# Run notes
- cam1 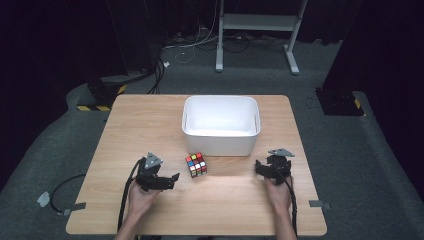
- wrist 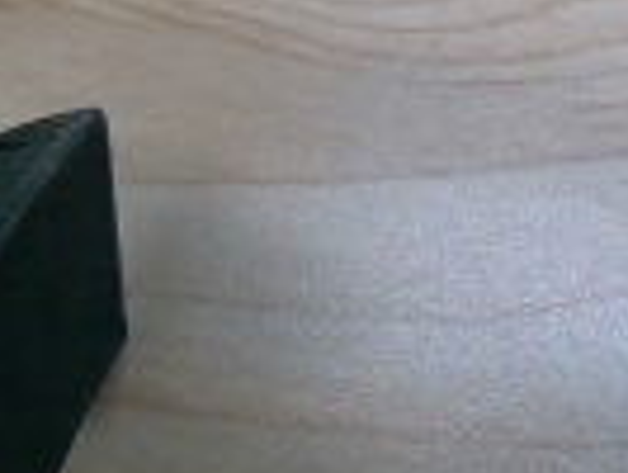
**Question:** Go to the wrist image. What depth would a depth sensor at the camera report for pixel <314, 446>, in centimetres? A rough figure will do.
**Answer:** 10 cm

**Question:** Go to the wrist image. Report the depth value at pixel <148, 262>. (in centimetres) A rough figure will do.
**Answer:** 11 cm

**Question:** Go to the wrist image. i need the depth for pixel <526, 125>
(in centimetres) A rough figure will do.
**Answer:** 11 cm

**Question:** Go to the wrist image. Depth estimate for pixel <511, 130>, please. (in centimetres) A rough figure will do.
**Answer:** 11 cm

